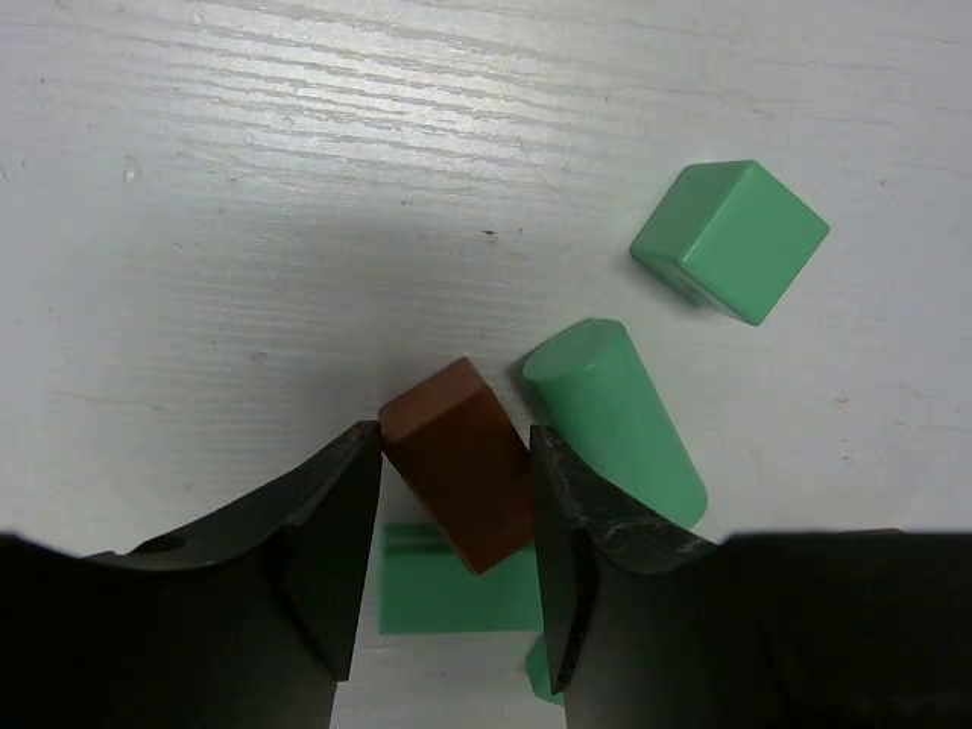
left or right of the gripper, the green cylinder @ (620,418)? Answer in a sentence.
For the green cylinder @ (620,418), it's right.
With 1 centimetre more along my pointing direction, would I still be short of the green cube @ (732,240)? (yes/no)
Yes.
Is the flat green block @ (441,602) positioned less than 3 centimetres from the arm's fingertips? (yes/no)
No.
Depth reading at the reddish-brown block @ (459,483)? Tell me briefly.
About 14.7 centimetres from the camera.
Forward gap along the gripper's pointing direction between gripper tips and the green cylinder @ (620,418)? Tell me briefly.
About 0.6 centimetres along the axis.
From the jaws, how far left or right is the green cube @ (732,240)? Answer in a sentence.
It's 6.6 centimetres to the right.
